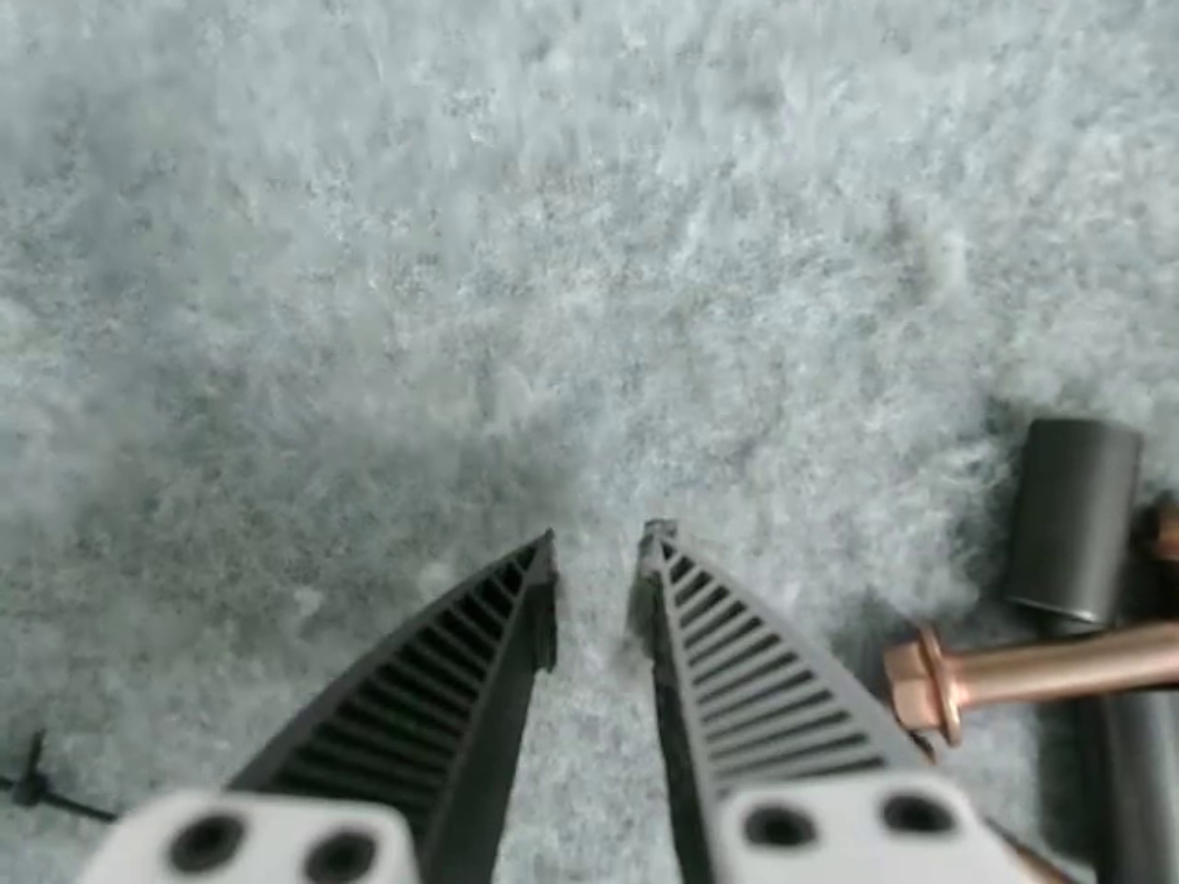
Query: depth of the sleeve
[cm]
Result: 13.6 cm.
Query: How long is the sleeve in cm?
Result: 3.4 cm.
